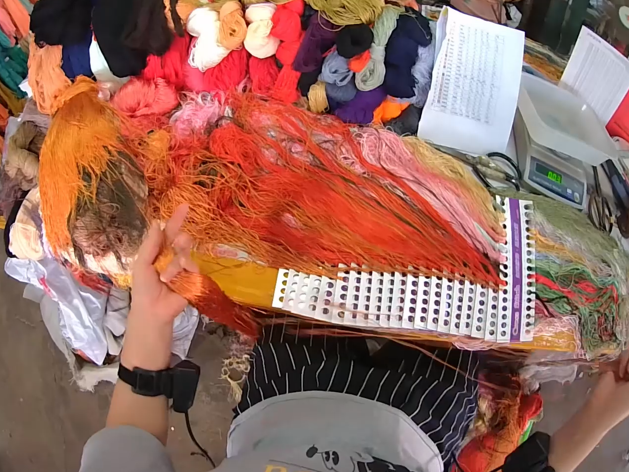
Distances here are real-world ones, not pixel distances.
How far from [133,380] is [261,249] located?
0.289 m

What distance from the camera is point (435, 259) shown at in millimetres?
452

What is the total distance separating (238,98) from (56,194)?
39.2 centimetres

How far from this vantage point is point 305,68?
47.4 cm

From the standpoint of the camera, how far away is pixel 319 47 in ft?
1.529

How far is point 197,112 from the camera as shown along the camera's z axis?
51.9cm

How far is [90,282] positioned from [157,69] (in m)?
0.480

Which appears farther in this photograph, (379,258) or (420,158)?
(420,158)

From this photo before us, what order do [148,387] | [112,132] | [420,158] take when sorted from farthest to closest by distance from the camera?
[420,158] → [112,132] → [148,387]

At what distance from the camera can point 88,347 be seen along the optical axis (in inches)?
30.47

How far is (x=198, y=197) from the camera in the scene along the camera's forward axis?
50.5cm

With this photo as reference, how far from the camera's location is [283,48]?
0.462m

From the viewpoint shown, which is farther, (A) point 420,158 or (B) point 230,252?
(A) point 420,158

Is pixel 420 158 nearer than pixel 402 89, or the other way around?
pixel 402 89

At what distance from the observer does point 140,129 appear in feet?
1.629

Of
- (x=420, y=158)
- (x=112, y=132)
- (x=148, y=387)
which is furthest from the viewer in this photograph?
(x=420, y=158)

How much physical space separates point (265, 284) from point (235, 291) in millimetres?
51

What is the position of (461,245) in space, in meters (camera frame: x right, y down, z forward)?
(0.238, 0.014, 0.453)

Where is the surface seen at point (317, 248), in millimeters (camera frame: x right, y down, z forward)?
(5, 19, 475)

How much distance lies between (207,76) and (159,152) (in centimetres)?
17.1

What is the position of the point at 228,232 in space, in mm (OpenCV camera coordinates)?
(-148, -7, 515)

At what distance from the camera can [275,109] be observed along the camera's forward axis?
20.34 inches

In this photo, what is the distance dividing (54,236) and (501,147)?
96.0 centimetres
